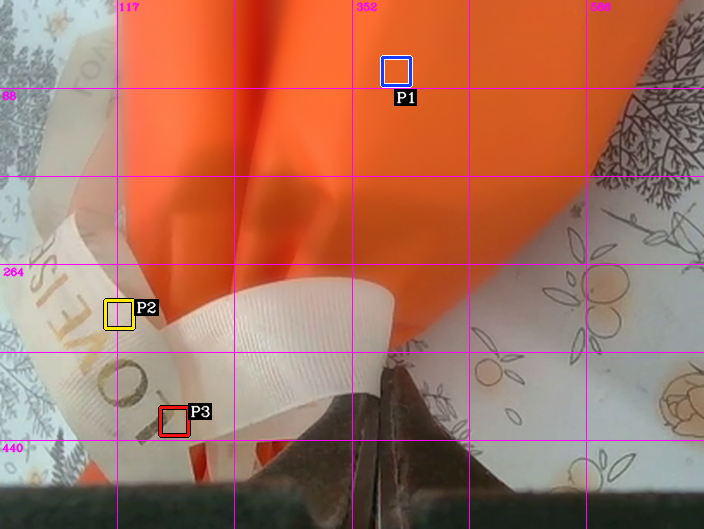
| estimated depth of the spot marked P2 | 5.3 inches |
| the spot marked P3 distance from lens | 5.3 inches |
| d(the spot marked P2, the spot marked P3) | 0.9 inches |
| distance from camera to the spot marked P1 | 5.7 inches |
